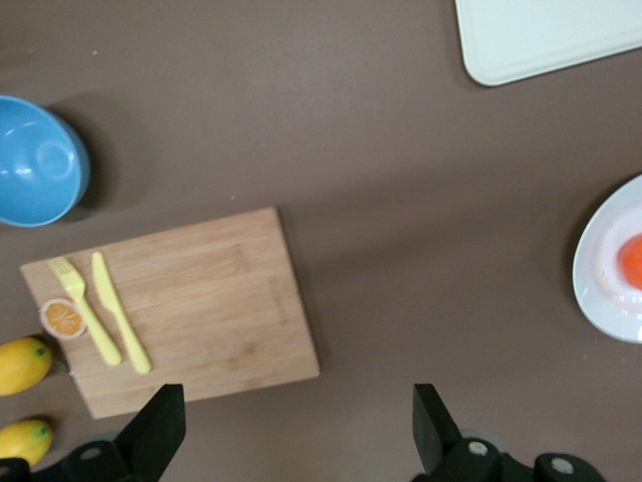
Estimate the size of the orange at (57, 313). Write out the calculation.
Physical span ≈ 5.7 cm
Opposite edges: (51, 299), (70, 338)
Apparent span = √((70 - 51)² + (338 - 299)²) = 43 px
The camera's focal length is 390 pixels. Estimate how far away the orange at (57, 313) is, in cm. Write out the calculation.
Depth = focal length · physical span / apparent span = 390 · 5.7 / 43 = 51.7 cm
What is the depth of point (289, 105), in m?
0.44
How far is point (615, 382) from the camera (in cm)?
54.2
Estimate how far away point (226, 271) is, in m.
0.48
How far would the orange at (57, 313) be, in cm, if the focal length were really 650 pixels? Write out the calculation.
Depth = focal length · physical span / apparent span = 650 · 5.7 / 43 = 86.2 cm
